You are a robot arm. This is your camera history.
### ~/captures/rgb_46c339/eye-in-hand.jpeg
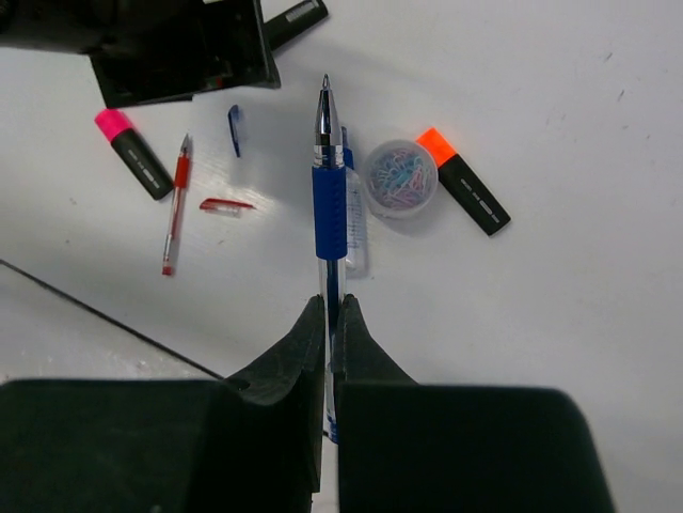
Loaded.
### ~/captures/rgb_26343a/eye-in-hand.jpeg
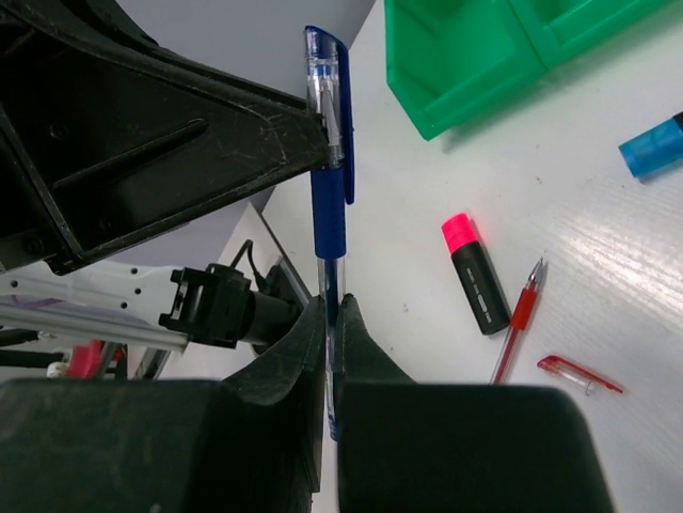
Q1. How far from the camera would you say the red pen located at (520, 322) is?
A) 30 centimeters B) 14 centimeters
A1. A

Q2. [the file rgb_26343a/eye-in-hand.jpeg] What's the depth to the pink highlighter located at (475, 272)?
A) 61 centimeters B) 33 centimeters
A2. B

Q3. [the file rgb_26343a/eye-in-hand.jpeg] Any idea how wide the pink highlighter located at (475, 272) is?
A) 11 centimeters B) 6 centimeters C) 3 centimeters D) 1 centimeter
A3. C

